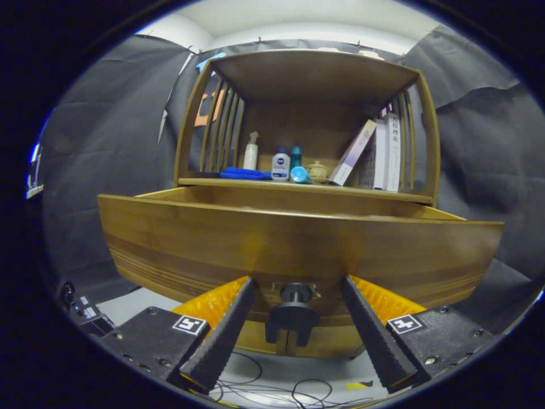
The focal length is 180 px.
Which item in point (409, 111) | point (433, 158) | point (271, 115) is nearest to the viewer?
point (433, 158)

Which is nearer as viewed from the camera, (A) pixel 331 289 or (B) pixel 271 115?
(A) pixel 331 289

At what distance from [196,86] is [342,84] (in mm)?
426

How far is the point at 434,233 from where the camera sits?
11.4cm

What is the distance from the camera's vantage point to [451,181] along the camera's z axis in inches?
23.07

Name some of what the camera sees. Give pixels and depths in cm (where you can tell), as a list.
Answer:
- blue cloth [242,173]: 51.5 cm
- white spray bottle [251,151]: 61.8 cm
- black round knob [294,315]
- small ceramic pot [317,169]: 55.0 cm
- teal bottle [296,156]: 59.7 cm
- wooden hutch roof [313,74]: 38.7 cm

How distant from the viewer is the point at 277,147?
2.105 ft

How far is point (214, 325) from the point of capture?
7.5 centimetres

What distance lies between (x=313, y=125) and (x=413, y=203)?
1.589 ft

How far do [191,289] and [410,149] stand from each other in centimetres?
54.7

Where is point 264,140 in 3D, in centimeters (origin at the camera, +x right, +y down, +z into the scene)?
(-3.7, -27.3, 64.7)

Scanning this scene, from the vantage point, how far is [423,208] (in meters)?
0.25

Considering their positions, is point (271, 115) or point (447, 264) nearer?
point (447, 264)

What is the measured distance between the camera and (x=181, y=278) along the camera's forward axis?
0.17 metres

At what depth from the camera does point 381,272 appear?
130 millimetres

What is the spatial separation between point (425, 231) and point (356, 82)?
0.54 meters

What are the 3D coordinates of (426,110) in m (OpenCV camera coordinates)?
(0.328, -0.249, 0.237)

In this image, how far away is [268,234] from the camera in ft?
0.45
